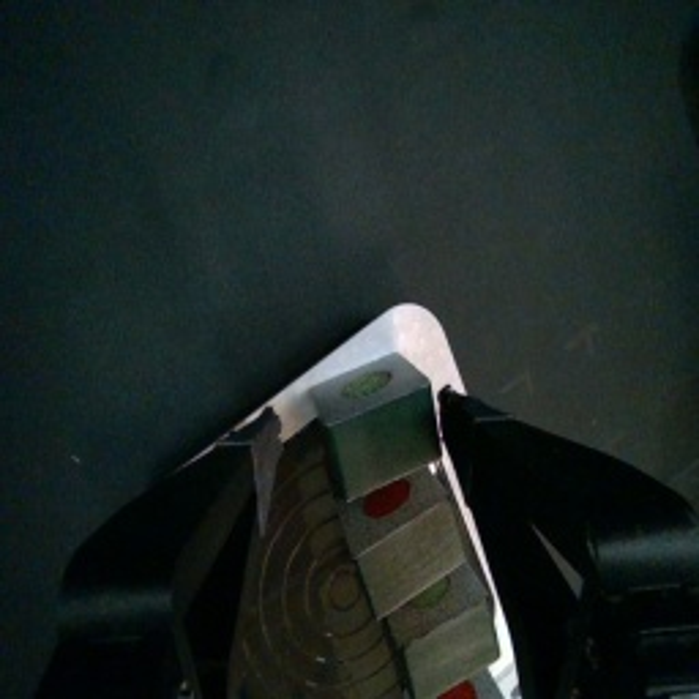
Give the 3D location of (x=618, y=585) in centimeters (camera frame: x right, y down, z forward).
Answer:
(4.5, 3.0, 7.2)

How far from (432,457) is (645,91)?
0.21 meters

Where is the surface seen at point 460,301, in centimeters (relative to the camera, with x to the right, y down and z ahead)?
(5.8, -2.0, 22.5)

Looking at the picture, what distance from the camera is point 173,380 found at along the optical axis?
0.668 ft

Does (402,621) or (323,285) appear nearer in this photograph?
(402,621)

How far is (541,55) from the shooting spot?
8.61 inches

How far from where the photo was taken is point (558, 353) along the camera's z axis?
0.786 ft

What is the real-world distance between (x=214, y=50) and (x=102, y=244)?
8.3 centimetres

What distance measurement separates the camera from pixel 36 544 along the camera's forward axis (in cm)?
20.0

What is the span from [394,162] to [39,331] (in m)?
0.17

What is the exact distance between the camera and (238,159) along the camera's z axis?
19.8 cm

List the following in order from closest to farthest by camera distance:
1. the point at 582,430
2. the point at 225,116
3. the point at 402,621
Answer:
1. the point at 402,621
2. the point at 225,116
3. the point at 582,430

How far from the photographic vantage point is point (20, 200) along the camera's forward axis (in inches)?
7.24

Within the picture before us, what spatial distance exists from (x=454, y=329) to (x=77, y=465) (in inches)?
7.55

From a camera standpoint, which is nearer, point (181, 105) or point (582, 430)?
point (181, 105)

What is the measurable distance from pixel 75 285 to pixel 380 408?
0.15 metres

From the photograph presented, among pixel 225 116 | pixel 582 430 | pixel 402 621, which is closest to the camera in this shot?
pixel 402 621

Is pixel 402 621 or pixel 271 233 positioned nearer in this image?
pixel 402 621

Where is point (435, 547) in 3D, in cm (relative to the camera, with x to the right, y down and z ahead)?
(3.0, 5.2, 15.1)

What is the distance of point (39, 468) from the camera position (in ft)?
0.65

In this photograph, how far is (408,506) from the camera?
153mm

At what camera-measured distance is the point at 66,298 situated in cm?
19.1

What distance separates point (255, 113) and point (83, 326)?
108 millimetres
